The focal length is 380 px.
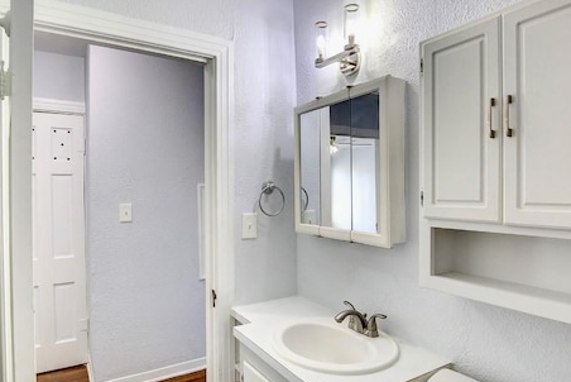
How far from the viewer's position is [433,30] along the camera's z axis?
1.32m

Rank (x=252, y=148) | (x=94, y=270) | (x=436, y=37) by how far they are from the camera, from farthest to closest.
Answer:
(x=94, y=270) > (x=252, y=148) > (x=436, y=37)

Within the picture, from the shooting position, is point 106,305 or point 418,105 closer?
point 418,105

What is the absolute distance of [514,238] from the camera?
3.58 feet

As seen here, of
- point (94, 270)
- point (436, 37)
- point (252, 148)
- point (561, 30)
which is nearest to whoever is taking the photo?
point (561, 30)

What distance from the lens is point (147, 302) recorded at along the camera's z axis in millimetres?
2682

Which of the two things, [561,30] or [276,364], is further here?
[276,364]

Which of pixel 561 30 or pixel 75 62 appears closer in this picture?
pixel 561 30

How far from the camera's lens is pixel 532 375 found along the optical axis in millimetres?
1054

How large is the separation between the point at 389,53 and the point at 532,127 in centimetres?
71

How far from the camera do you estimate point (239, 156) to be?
1.83m

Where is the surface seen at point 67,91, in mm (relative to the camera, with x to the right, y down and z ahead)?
(-1642, -748, 2891)

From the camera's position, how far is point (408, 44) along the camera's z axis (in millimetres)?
1406

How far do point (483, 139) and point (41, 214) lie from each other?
297 centimetres

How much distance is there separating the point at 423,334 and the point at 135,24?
1666 millimetres

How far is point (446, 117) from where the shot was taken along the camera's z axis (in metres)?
1.12

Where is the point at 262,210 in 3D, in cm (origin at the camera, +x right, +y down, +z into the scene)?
(-12, 10, 189)

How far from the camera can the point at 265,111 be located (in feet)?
6.26

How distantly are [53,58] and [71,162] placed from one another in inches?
30.3

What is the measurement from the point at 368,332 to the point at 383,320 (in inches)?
4.6

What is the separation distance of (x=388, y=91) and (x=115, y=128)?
6.44 ft

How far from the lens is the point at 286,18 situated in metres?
1.99

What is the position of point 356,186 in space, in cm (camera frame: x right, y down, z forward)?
(29, -2, 153)
